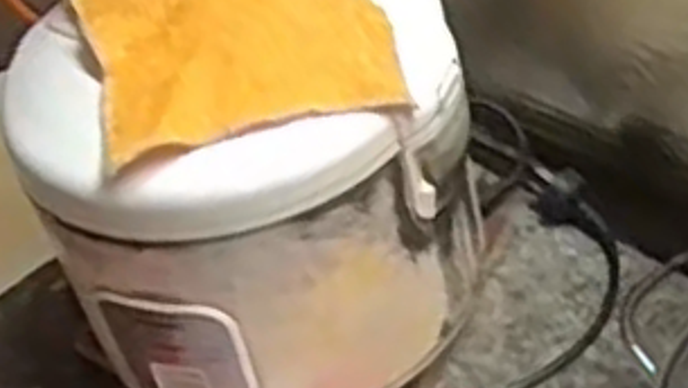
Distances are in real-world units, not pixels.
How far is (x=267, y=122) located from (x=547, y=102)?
16.51 inches

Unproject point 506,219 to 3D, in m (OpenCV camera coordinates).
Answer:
(0.118, 0.019, 0.932)

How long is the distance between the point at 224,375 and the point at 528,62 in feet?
1.354

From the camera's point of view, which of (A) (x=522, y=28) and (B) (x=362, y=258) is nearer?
(B) (x=362, y=258)

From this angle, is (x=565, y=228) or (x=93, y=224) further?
(x=565, y=228)

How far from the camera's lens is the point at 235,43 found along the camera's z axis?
702 mm

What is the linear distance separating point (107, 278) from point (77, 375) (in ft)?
0.698

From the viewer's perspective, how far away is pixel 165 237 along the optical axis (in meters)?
0.696

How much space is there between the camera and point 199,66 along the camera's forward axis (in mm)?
691

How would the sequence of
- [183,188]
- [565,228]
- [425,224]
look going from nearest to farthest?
[183,188] < [425,224] < [565,228]

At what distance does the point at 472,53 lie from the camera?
1.052m

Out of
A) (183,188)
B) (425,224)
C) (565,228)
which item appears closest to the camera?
(183,188)

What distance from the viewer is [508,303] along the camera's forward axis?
87.7cm

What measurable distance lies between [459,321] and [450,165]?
0.146m

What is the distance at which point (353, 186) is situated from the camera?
69.8 centimetres

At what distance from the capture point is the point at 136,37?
722 mm

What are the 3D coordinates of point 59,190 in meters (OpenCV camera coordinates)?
(-0.148, -0.001, 0.695)

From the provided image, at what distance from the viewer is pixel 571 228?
93.9 centimetres

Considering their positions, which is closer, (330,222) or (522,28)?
(330,222)

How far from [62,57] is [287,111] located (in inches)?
6.21

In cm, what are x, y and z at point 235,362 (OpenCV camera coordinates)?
(-6.2, 9.7, 74.5)

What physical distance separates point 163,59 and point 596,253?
375 mm

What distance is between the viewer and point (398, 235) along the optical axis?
73.1 cm
